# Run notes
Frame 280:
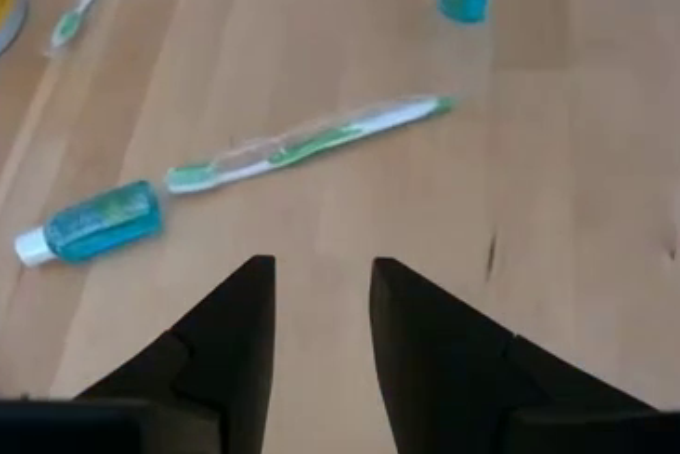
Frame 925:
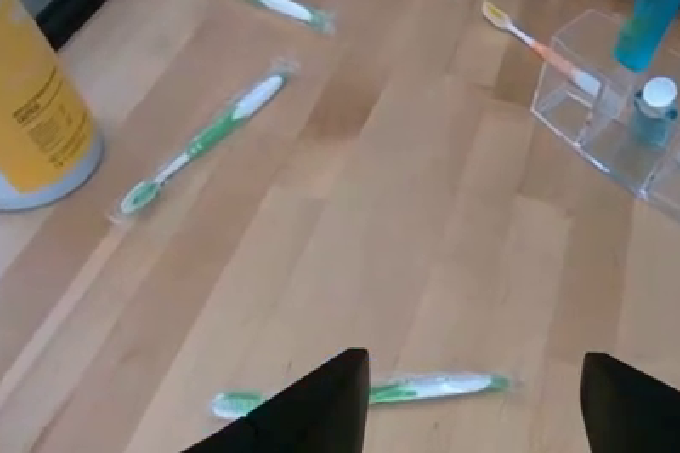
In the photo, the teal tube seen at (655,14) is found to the right of the gripper.
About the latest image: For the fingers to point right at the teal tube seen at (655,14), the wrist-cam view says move up.
